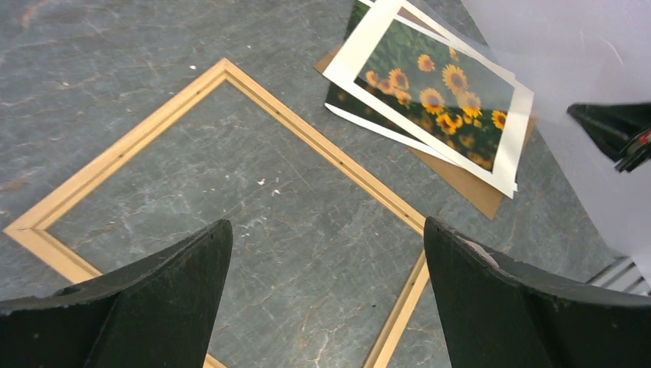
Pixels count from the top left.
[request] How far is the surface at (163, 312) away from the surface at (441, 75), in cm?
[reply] 67.5
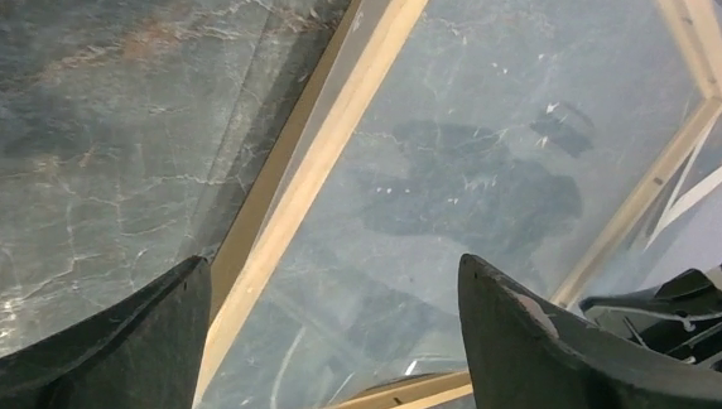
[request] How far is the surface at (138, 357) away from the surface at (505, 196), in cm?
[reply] 27.4
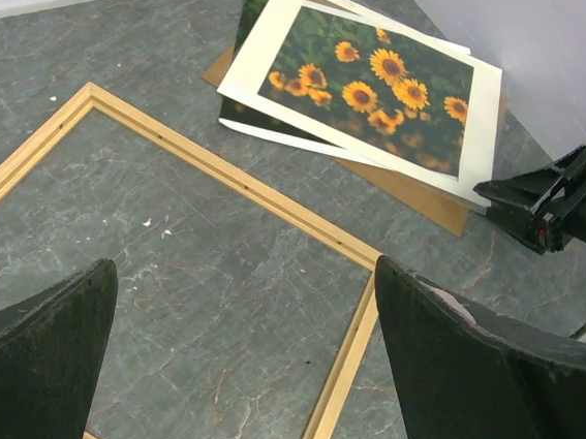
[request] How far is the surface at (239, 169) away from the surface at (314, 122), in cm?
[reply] 14.2
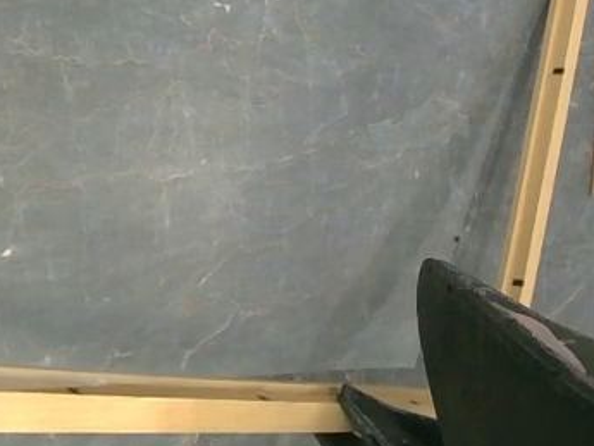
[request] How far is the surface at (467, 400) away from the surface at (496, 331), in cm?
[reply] 1.8
